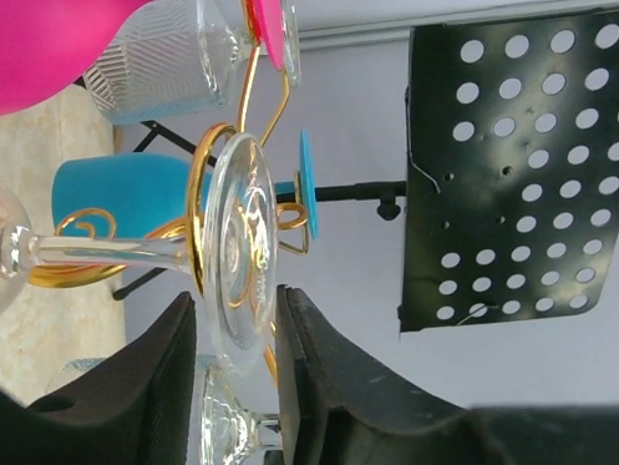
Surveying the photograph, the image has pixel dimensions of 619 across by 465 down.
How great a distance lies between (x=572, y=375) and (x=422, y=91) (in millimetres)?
592

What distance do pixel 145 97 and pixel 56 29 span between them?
113mm

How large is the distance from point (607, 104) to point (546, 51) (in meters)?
0.097

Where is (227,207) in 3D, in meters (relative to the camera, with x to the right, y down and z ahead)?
(-0.023, -0.007, 0.144)

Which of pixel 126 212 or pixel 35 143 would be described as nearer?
pixel 126 212

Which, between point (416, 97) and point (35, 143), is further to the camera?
point (35, 143)

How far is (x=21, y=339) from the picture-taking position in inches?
22.94

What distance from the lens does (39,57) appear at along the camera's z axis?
194 mm

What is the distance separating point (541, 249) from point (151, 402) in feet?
2.291

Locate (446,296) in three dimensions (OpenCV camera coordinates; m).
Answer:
(0.174, 0.083, 0.727)

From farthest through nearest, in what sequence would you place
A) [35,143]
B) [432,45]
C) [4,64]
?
[35,143], [432,45], [4,64]

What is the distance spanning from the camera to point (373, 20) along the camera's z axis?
0.909 m

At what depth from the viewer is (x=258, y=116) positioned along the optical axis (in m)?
0.946

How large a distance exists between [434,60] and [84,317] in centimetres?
56.6

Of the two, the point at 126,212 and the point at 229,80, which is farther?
the point at 126,212

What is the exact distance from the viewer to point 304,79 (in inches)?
37.05

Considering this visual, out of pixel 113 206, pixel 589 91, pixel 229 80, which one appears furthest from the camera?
pixel 589 91

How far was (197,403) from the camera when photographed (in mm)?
214

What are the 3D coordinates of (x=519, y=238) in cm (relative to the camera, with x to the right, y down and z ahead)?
(25.2, 0.8, 69.0)

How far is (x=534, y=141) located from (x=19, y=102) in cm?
55.2

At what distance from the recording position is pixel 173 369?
91 millimetres

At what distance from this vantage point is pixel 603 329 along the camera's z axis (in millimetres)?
912

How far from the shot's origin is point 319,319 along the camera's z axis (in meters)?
0.119
